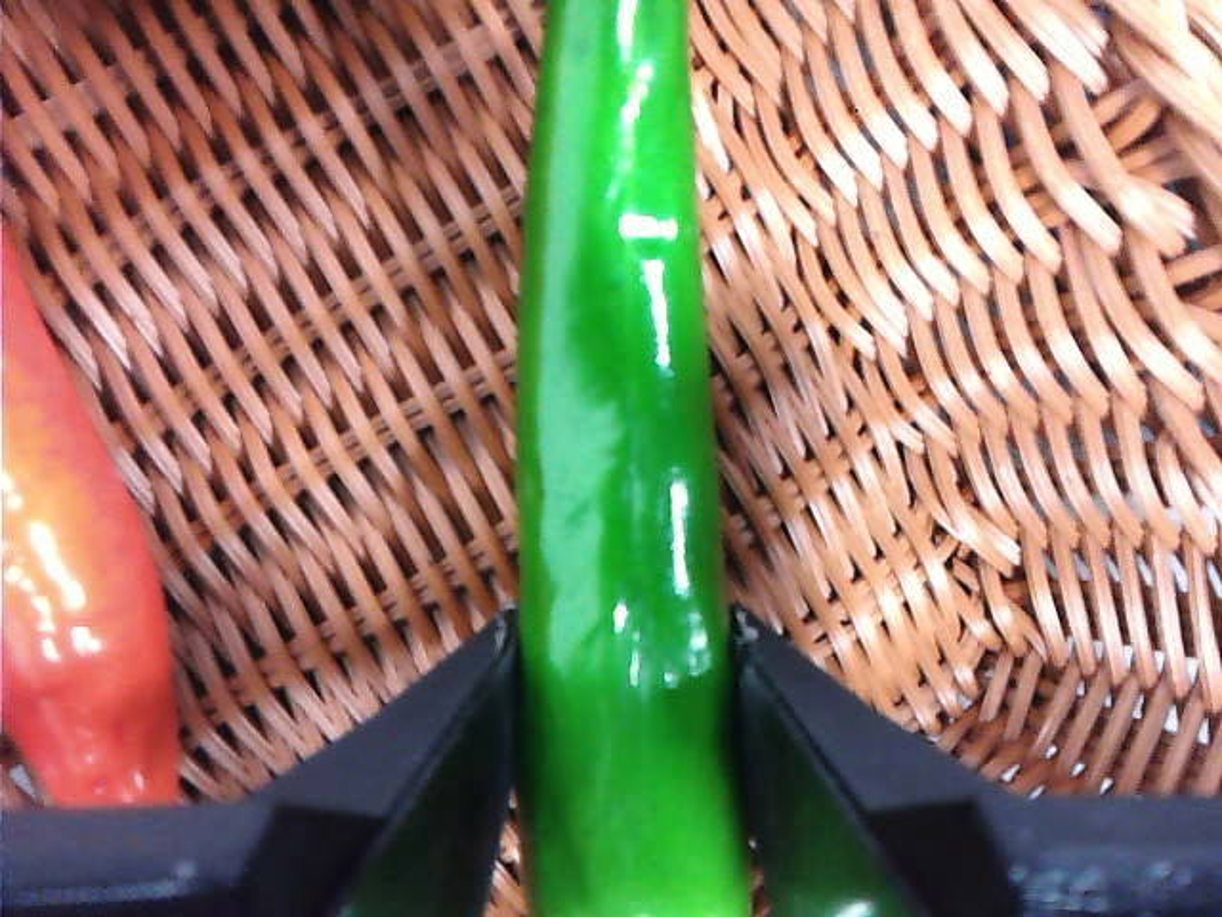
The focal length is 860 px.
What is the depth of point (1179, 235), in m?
0.10
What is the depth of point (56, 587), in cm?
11.1
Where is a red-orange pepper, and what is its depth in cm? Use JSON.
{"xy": [67, 612], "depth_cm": 11.2}
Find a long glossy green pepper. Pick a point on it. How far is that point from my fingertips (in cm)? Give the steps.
Where the fingertips would meet: at (624, 634), depth ~ 13.3 cm
Long glossy green pepper: at (615, 480), depth ~ 10.4 cm
Ahead = object depth - fingertip depth = 10.4 - 13.3 = -2.9 cm
Right of the fingertips ~ -0.1 cm
Down from the fingertips ~ -2.4 cm
Straight-line distance = sqrt(ahead**2 + right**2 + down**2) = sqrt((-2.9)**2 + (-0.1)**2 + (-2.4)**2) = 3.8 cm
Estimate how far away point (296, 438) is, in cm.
13.8
